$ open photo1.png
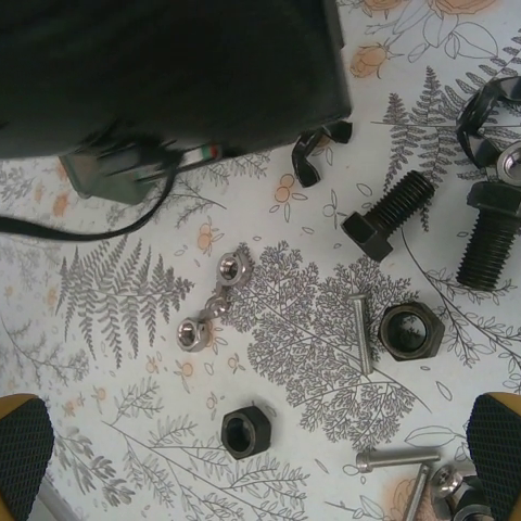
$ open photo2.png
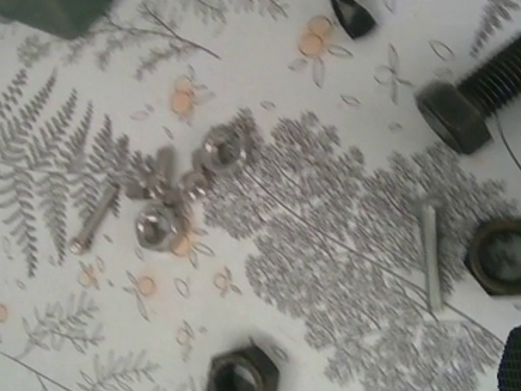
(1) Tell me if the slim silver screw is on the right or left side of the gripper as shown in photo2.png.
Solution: left
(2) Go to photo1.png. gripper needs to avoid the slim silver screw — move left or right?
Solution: left
